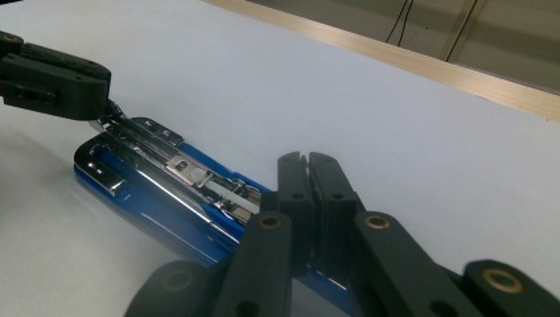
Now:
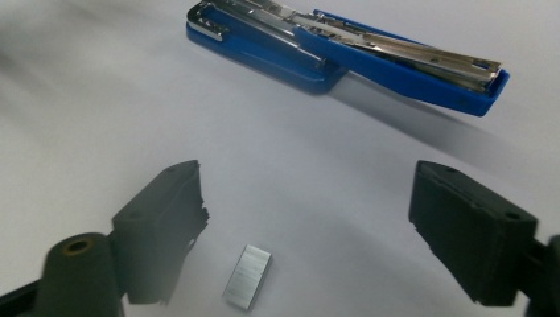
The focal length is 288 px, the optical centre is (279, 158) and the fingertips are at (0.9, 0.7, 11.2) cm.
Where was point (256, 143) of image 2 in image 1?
out of view
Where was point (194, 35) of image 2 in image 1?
[83, 179]
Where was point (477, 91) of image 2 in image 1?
out of view
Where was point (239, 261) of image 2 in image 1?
out of view
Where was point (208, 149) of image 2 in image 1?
out of view
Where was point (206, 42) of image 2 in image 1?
[96, 191]
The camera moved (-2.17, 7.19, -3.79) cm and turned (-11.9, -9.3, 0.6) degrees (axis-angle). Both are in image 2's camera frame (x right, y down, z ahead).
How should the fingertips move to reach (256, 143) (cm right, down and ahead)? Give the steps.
In image 1: out of view, so can't triangulate
Estimated depth ≈ 16.9 cm
Right of the camera = (x − centre x) × depth / focal length = (256 − 279) × 16.9 / 288 = -1.3 cm
Down from the camera = (y − centre y) × depth / focal length = (143 − 158) × 16.9 / 288 = -0.9 cm
From the fingertips = (right, down, depth) − fingertips = (-1.3, -0.9, 16.9) − (0.9, 0.7, 11.2) = (-2.2, -1.6, 5.7) cm
Between the fingers? no
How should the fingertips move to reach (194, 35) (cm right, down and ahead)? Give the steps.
In image 1: (83, 179)
Lens distortion: small
Without the rotation = (83, 179) rotated by (11.9, 9.3, -0.6) degrees = (144, 121)
Disparity in y = 121 − 35 = 86 px
Pixels from centre = 121 − 158 = -37 px
Depth = (focal length × move down − pixels from centre × move ahead) / disparity = (288 × 7.19 − (-37) × (-3.79)) / 86 = (2070.72 − 140.23) / 86 = 1930.49 / 86 = 22.4 cm
Right of the camera = (x − centre x) × depth / focal length = (194 − 279) × 22.4 / 288 = -6.6 cm
Down from the camera = (y − centre y) × depth / focal length = (35 − 158) × 22.4 / 288 = -9.6 cm
From the fingertips = (right, down, depth) − fingertips = (-6.6, -9.6, 22.4) − (0.9, 0.7, 11.2) = (-7.5, -10.3, 11.2) cm
Between the fingers? no
